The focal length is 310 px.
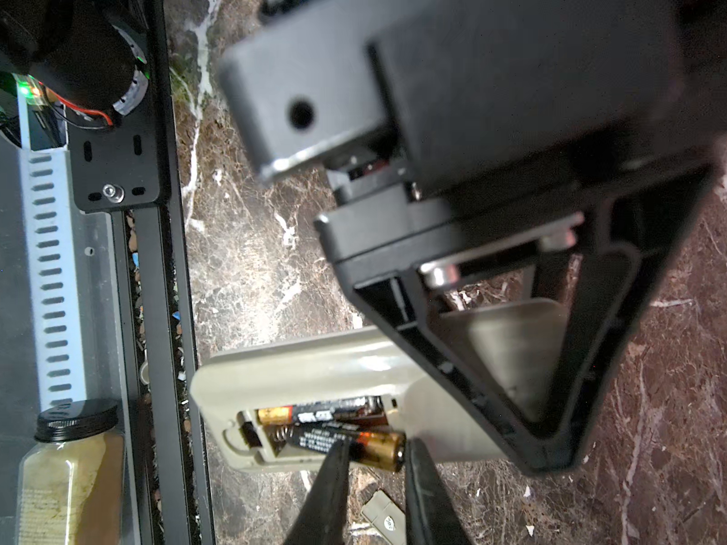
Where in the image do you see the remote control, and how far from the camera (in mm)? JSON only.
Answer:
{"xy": [319, 364], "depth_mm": 96}

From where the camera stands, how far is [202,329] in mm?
256

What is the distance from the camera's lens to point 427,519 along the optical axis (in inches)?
2.39

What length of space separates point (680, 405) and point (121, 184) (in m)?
0.490

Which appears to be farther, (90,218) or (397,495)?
(90,218)

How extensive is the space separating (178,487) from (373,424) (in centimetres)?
24.6

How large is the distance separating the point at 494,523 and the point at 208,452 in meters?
0.239

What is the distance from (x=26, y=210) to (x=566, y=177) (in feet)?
1.246

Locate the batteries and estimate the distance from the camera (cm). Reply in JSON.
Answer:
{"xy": [334, 407], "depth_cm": 9.8}

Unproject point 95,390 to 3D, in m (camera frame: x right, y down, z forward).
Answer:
(-0.217, 0.090, 0.253)

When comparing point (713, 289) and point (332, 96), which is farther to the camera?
point (713, 289)

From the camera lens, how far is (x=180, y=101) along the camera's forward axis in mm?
270

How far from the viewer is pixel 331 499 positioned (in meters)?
0.067

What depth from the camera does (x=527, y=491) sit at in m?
0.239

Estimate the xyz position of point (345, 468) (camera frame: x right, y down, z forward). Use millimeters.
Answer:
(-5, 48, 78)

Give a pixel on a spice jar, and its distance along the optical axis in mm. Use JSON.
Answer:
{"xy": [72, 471], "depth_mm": 207}

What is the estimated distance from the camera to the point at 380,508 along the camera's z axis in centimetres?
24.0

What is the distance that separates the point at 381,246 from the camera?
55 millimetres

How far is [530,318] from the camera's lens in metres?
0.082

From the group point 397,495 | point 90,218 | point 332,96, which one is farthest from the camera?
point 90,218
